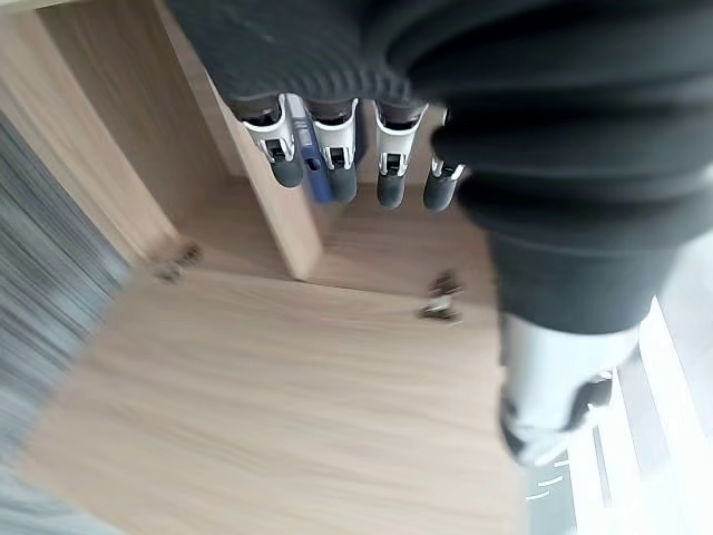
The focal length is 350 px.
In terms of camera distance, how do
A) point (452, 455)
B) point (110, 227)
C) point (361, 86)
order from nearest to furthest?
point (361, 86) < point (452, 455) < point (110, 227)

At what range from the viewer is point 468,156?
6.2cm

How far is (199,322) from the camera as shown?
0.571m

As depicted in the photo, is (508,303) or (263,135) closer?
(508,303)

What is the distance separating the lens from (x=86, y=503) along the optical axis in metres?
0.461

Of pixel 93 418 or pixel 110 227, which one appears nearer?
pixel 93 418

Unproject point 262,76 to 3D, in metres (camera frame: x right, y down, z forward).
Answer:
(-0.023, -0.047, 0.078)

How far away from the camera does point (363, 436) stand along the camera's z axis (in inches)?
17.70

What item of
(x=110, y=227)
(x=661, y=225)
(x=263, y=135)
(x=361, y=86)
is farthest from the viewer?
(x=110, y=227)

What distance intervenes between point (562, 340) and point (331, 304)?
0.495 meters

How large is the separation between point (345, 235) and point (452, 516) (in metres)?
0.445

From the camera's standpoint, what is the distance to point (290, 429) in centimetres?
46.8

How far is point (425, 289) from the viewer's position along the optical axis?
547 millimetres

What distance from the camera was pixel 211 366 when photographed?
528mm

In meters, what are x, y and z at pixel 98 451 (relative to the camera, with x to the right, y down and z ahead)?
(-0.377, 0.234, 0.492)

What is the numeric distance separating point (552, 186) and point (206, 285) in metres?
0.632

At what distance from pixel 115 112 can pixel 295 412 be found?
0.570 meters

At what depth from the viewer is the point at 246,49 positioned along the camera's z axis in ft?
0.232

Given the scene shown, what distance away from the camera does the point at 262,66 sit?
0.075 metres

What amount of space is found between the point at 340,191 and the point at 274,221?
341 millimetres

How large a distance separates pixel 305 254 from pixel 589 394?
0.546 meters

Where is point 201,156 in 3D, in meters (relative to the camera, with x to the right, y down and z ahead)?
(-0.339, -0.268, 0.723)

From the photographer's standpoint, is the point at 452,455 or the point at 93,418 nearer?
the point at 452,455
